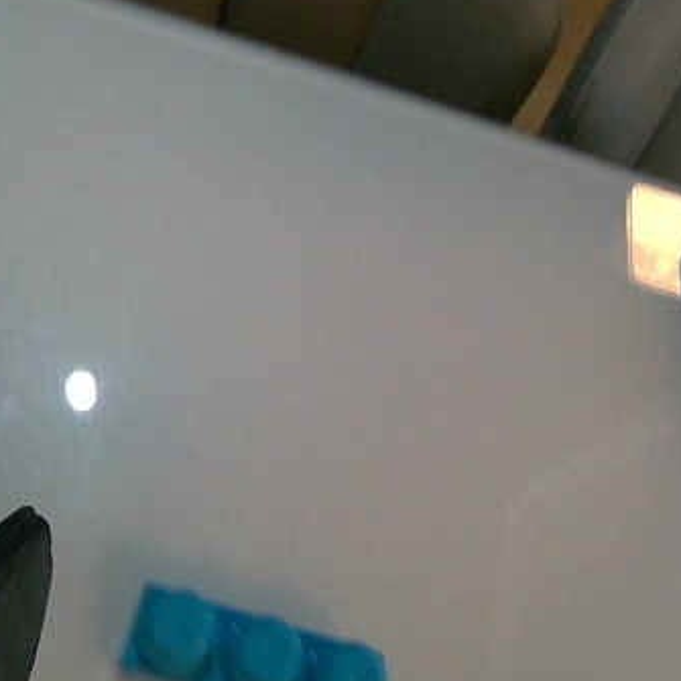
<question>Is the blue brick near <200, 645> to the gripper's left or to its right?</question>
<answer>left</answer>
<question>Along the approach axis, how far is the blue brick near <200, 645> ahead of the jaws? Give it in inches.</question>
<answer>5.9 in</answer>
